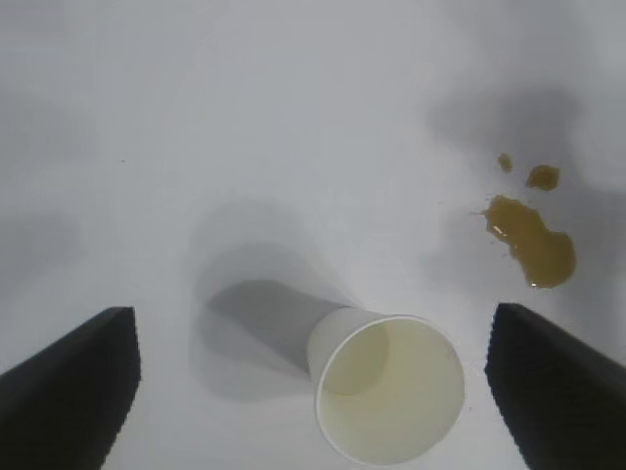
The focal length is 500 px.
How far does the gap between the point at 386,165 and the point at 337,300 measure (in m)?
0.090

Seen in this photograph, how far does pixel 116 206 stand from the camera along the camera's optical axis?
286mm

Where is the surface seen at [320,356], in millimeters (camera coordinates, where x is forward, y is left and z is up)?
(248, -1, -66)

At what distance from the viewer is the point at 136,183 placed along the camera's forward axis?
28.8cm

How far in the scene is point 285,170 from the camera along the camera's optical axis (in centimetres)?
30.7

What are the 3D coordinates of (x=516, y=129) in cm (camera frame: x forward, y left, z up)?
(33.7, -13.1, 6.1)

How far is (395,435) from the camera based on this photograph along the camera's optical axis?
25.9cm

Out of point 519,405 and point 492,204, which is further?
point 492,204

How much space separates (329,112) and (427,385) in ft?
0.555

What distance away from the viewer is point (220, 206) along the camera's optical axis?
29.8 cm

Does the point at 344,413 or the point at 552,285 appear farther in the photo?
the point at 552,285

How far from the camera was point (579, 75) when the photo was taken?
345mm

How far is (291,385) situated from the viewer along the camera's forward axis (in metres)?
0.306

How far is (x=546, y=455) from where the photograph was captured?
0.099 meters

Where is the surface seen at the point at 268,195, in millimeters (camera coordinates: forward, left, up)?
(304, 31, 16)

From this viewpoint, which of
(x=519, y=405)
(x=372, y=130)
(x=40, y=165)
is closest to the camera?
(x=519, y=405)

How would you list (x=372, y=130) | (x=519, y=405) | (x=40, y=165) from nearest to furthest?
(x=519, y=405)
(x=40, y=165)
(x=372, y=130)

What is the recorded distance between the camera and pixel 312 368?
25.6cm

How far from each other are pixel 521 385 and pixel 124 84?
0.857 feet

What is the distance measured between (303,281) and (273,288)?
0.062ft

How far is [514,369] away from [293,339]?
20.8cm

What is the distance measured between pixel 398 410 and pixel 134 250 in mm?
172
